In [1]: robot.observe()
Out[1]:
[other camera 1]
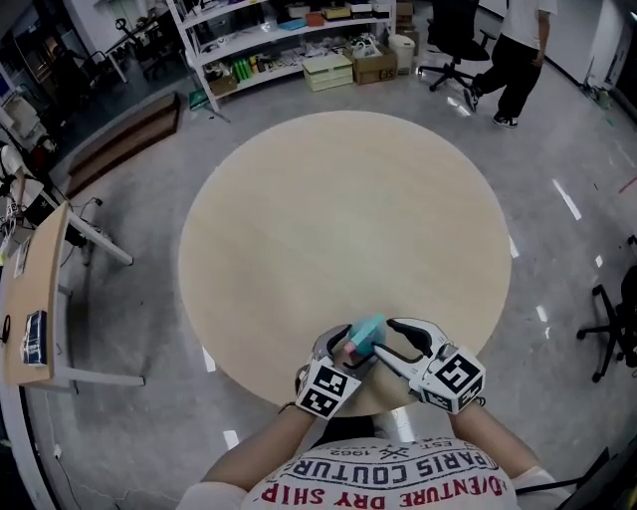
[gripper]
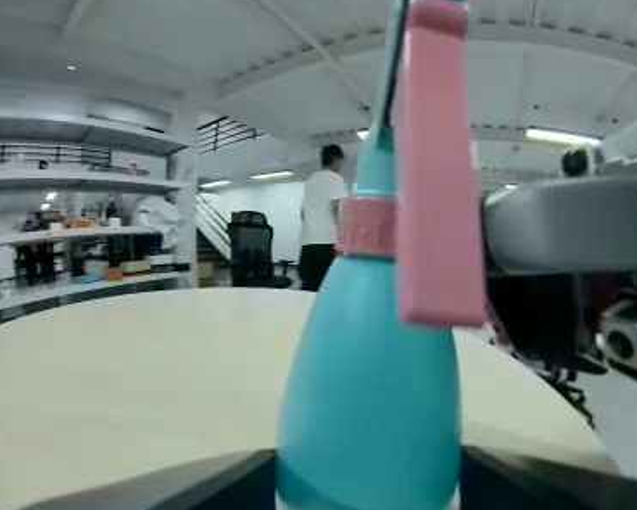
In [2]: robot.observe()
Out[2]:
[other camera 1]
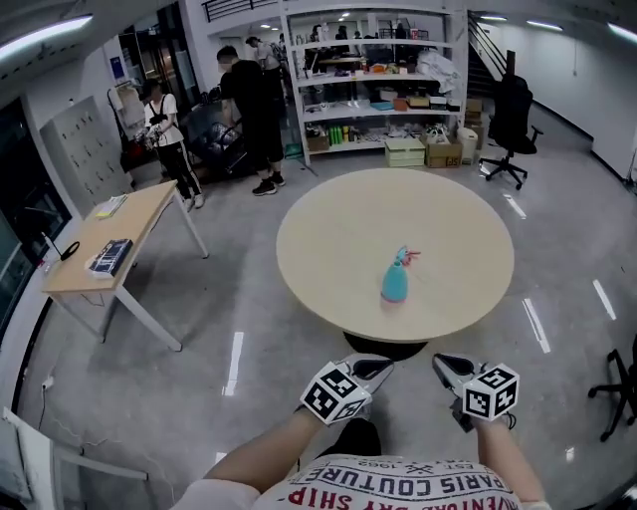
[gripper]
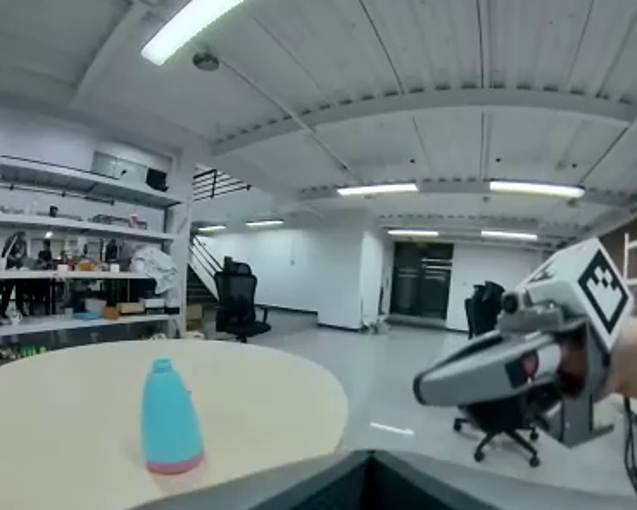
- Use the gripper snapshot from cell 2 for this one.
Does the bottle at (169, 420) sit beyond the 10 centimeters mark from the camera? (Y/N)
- Y
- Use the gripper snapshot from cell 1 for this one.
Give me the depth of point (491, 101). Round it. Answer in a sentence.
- The camera is 271 centimeters from point (491, 101).
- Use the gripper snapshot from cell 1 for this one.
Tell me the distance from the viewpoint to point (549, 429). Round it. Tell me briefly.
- Roughly 14 centimeters.
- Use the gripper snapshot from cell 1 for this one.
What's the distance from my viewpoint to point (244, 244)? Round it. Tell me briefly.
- Maybe 275 centimeters.
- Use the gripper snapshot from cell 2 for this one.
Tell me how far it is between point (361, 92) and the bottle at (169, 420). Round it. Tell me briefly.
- Approximately 291 centimeters.
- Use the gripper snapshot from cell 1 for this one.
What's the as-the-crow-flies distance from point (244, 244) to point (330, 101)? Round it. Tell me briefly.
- 231 centimeters
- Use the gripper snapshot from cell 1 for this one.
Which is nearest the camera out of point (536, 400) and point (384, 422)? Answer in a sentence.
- Point (384, 422) is in front.
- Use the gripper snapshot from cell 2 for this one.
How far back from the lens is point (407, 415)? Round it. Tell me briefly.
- Estimated at 178 centimeters.
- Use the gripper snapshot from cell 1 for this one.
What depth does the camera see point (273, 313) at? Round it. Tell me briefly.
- Looks like 52 centimeters.
